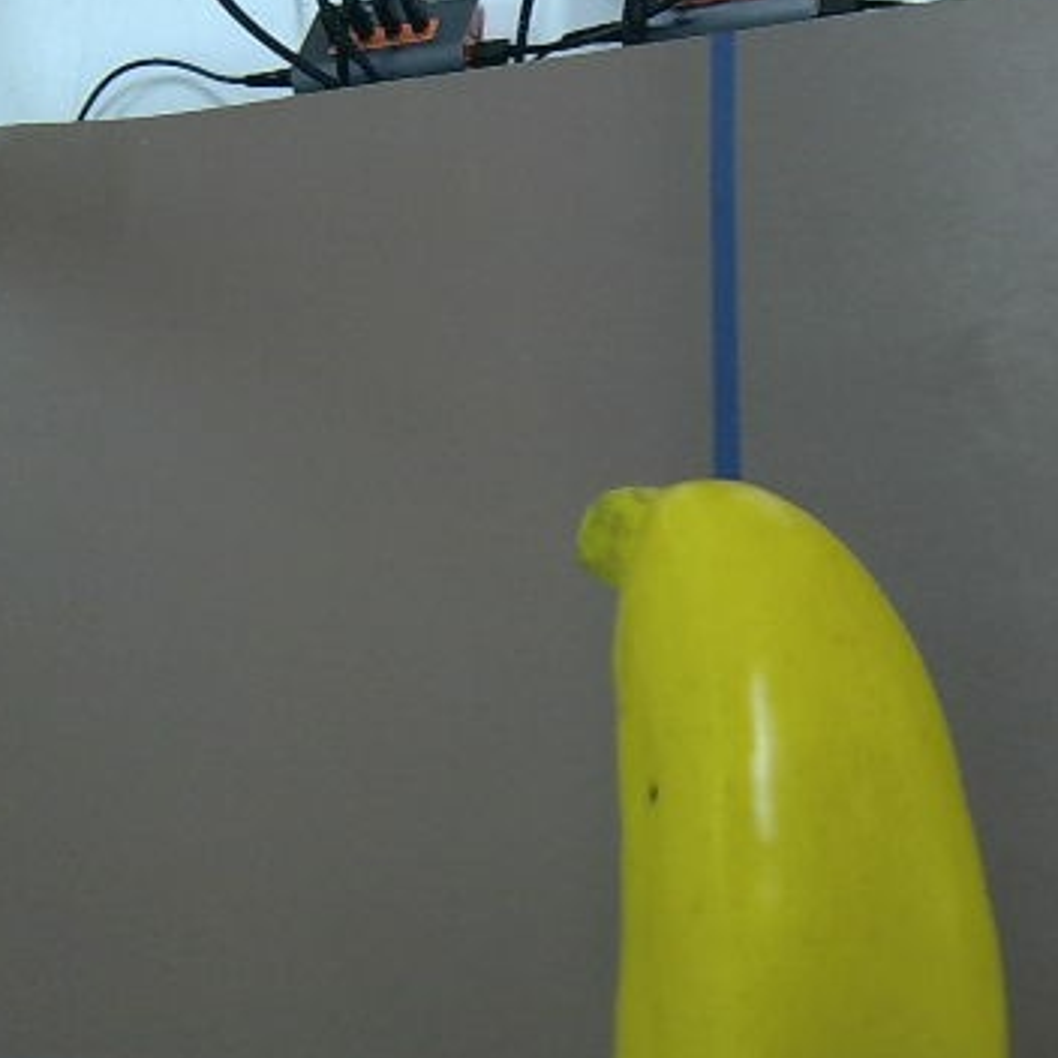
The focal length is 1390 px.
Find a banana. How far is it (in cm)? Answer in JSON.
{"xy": [813, 1038], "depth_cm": 14.0}
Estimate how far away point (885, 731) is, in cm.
15.9
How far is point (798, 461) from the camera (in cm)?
50.7
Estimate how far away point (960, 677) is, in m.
0.473
